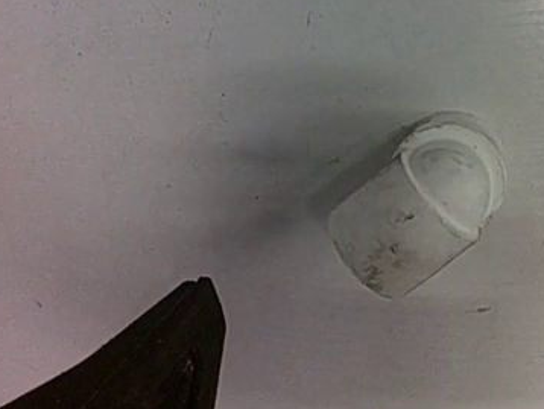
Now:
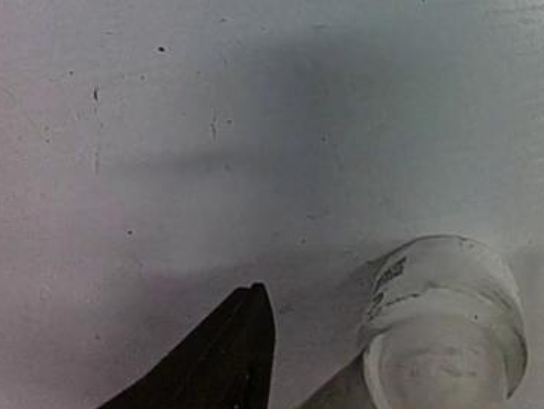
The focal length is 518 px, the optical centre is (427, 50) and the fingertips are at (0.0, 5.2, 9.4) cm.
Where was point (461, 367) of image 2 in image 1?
[463, 160]
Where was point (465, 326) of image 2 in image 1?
[468, 148]
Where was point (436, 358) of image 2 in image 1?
[448, 153]
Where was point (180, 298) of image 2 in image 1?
[254, 149]
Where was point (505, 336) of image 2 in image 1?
[493, 163]
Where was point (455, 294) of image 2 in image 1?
[463, 129]
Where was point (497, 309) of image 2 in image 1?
[490, 145]
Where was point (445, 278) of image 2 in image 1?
[458, 123]
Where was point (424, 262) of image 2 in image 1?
[444, 117]
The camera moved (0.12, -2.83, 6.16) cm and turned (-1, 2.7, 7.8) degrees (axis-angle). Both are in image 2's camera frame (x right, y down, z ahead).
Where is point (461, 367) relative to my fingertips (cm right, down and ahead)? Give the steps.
Match in image 1: (463, 160)
Lens distortion: too large to triangulate
Estimated depth ≈ 8.0 cm
Right of the camera ≈ 0.6 cm
Down from the camera ≈ 5.6 cm
Offset = (right, down, depth) - fingertips = (0.6, 5.6, 8.0) - (0.0, 5.2, 9.4) = (0.6, 0.4, -1.4) cm
Is that point where the fingertips would close? yes
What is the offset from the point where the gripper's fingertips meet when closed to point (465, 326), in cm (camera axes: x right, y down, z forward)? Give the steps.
Match in image 1: (468, 148)
Lens distortion: too large to triangulate
Estimated depth ≈ 8.9 cm
Right of the camera ≈ 0.7 cm
Down from the camera ≈ 5.3 cm
Offset = (right, down, depth) - fingertips = (0.7, 5.3, 8.9) - (0.0, 5.2, 9.4) = (0.7, 0.1, -0.5) cm
Is that point where the fingertips would close? yes
